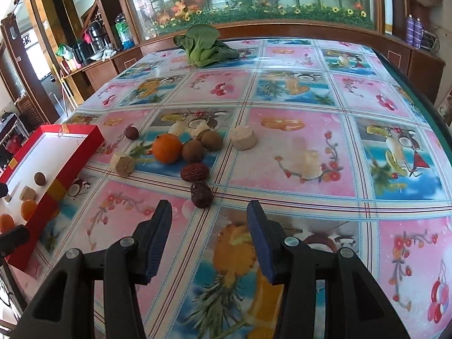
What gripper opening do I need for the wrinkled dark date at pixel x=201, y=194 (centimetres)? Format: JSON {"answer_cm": 1.9}
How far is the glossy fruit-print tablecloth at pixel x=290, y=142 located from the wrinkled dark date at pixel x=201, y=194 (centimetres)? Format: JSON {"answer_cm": 11.2}
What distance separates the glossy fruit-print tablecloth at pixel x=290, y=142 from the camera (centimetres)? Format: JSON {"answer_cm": 19.6}
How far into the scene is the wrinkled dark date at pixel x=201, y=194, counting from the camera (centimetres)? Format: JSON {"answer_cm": 15.7}
